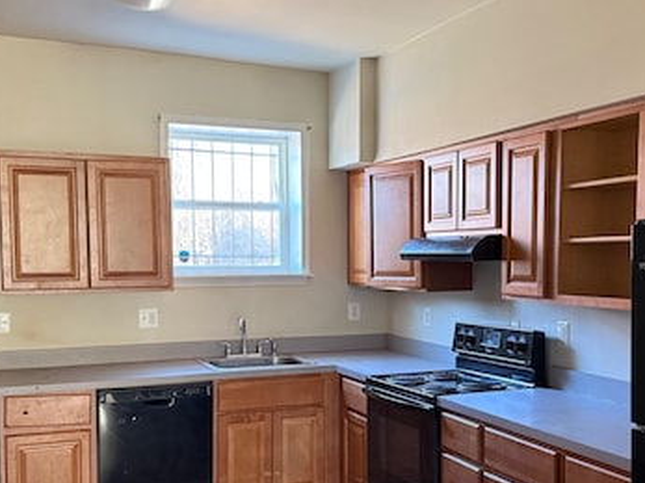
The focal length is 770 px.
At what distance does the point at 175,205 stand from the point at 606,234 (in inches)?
105

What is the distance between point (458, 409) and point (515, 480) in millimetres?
453

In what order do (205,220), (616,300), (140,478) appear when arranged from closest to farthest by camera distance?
(616,300) < (140,478) < (205,220)

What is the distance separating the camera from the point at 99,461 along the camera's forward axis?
4.01 m

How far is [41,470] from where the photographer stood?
3.92 m

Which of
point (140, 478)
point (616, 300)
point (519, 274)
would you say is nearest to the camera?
point (616, 300)

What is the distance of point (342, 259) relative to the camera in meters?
5.22

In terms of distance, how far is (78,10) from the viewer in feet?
12.8

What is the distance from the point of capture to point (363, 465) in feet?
13.8

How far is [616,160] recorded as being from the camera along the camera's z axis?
3.32m

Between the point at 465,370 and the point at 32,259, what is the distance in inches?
94.2

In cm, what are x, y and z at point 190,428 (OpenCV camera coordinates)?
(-71, 102, 417)

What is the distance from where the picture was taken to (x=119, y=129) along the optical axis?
470 cm

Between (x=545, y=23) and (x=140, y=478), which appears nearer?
(x=545, y=23)

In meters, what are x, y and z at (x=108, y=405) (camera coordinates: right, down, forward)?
(-1.10, 0.85, 4.01)

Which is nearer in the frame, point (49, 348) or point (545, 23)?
point (545, 23)

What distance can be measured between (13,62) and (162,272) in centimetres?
140

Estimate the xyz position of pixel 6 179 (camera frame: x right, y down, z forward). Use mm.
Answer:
(-1643, -314, 4199)

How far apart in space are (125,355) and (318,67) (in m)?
2.17

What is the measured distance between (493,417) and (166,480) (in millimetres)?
1982

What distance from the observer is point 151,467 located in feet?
13.4

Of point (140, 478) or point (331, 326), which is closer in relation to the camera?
point (140, 478)

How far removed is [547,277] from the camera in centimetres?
327
